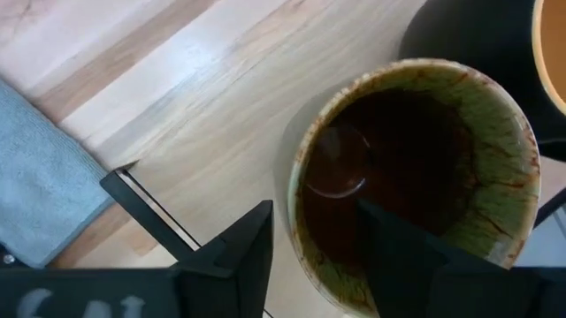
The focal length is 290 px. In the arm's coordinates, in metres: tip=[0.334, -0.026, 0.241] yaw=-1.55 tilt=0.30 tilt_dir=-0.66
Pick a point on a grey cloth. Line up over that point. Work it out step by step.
Grey cloth: at (44, 177)
Where the gripper would land: (272, 171)
Gap right in the image ≈ -0.227 m
Gap up in the image ≈ -0.019 m
Image right, in the arm's axes = (cos(yaw), sin(yaw)) = (cos(-1.55), sin(-1.55)) = (0.021, -1.000)
Image up, in the arm's axes = (-sin(yaw), cos(yaw)) = (1.000, 0.021)
Move = gap right × image right + gap up × image up = -0.227 × (0.021, -1.000) + (-0.019) × (1.000, 0.021) = (-0.024, 0.227) m
Target = tip + move = (0.334, -0.026) + (-0.024, 0.227) = (0.310, 0.201) m
Length of the move = √((-0.024)² + 0.227²) = 0.228 m
Lined up to begin with (within 0.02 m)? 0.228 ≥ 0.02, so no
